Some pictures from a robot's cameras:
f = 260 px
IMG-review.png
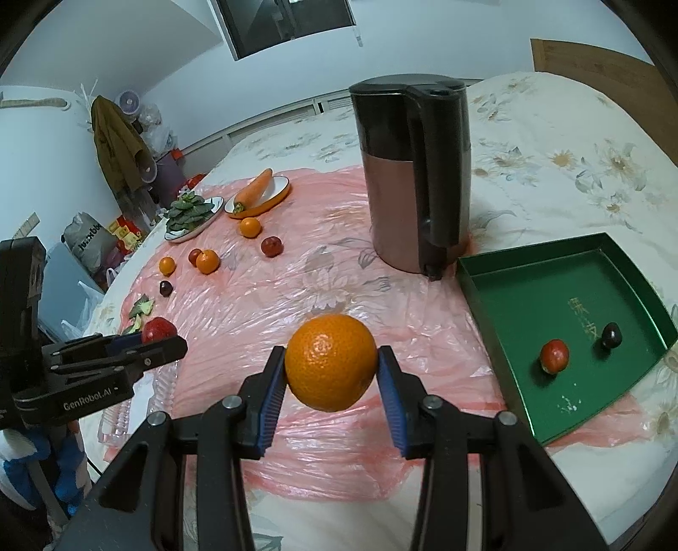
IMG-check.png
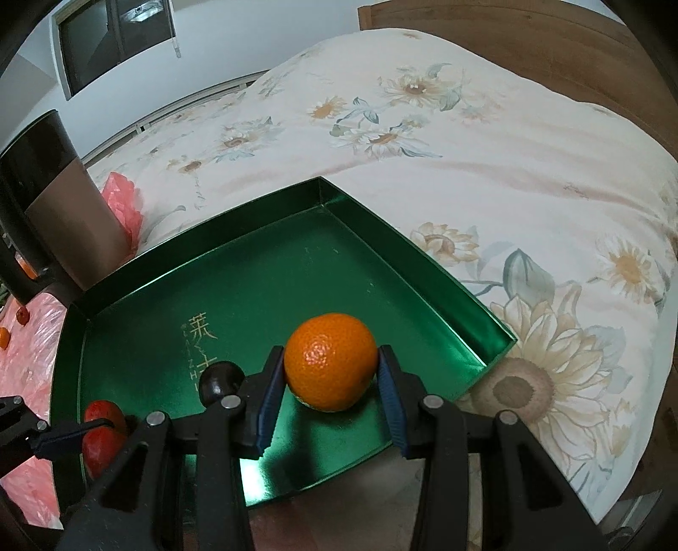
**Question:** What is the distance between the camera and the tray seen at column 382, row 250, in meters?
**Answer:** 0.192 m

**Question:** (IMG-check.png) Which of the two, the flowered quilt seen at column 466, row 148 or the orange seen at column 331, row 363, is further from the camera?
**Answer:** The flowered quilt

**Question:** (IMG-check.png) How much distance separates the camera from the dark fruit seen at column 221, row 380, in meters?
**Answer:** 0.116 m

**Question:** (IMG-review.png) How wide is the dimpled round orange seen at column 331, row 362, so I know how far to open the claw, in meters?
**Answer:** 0.039 m

